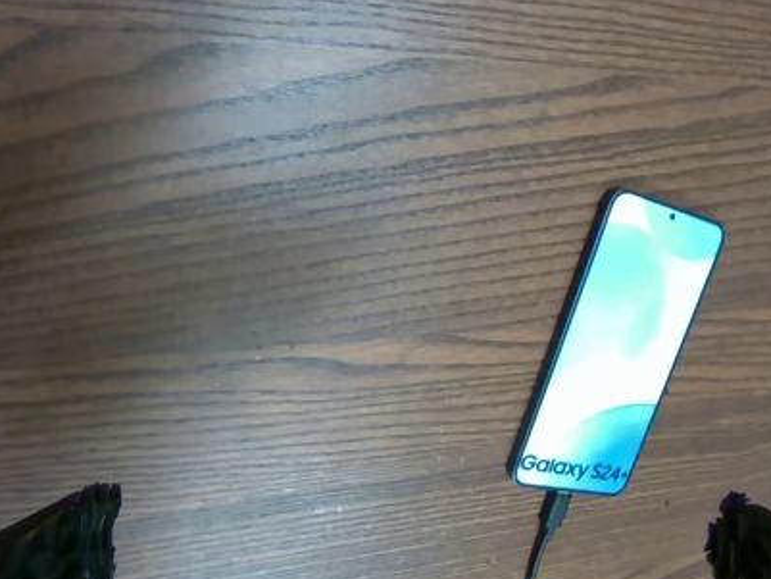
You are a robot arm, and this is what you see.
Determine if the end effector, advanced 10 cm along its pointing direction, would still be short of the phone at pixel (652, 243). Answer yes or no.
Yes.
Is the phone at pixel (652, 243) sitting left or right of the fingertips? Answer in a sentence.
The phone at pixel (652, 243) lies to the gripper's right.
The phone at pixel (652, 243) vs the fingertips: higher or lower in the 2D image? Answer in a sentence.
The phone at pixel (652, 243) is higher in the 2D image.
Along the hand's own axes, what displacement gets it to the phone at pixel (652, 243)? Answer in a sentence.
The TCP reaches the phone at pixel (652, 243) after a tool-frame translation of 11.2 cm to the right, 3.4 cm down and 22.0 cm forward.
